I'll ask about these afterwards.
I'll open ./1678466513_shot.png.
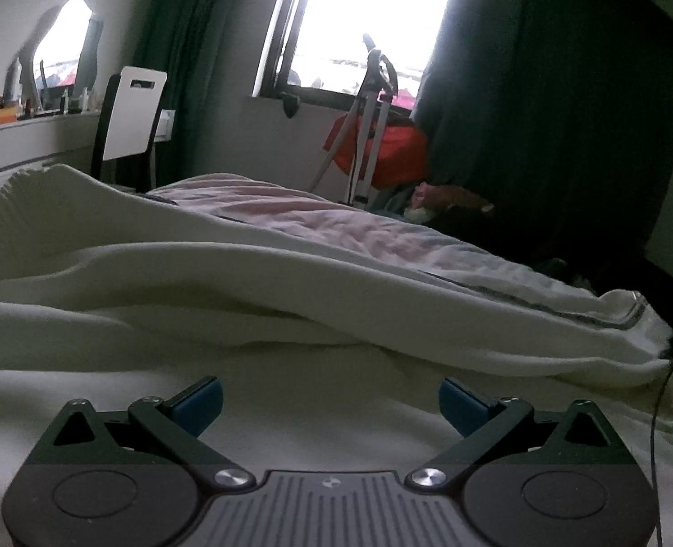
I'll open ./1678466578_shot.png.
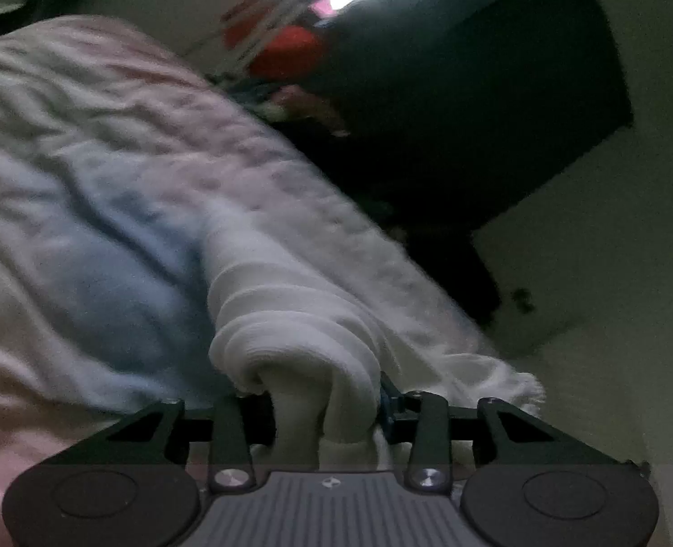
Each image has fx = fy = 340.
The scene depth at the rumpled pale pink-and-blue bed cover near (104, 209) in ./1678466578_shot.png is 0.23 meters.
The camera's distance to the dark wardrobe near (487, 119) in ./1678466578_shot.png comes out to 1.59 meters.
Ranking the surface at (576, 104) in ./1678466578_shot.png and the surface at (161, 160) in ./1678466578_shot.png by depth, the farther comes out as the surface at (576, 104) in ./1678466578_shot.png.
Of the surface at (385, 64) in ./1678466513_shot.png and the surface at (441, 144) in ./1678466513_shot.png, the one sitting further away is the surface at (441, 144) in ./1678466513_shot.png.
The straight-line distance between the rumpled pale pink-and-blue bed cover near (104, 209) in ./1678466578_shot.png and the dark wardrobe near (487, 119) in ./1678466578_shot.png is 1.89 meters.
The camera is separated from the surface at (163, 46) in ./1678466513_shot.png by 1.31 meters.
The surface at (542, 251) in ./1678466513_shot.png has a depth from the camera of 1.17 meters.
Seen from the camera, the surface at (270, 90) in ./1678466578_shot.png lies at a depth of 1.25 meters.
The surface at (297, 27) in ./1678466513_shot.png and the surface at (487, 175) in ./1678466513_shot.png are 1.28 meters apart.
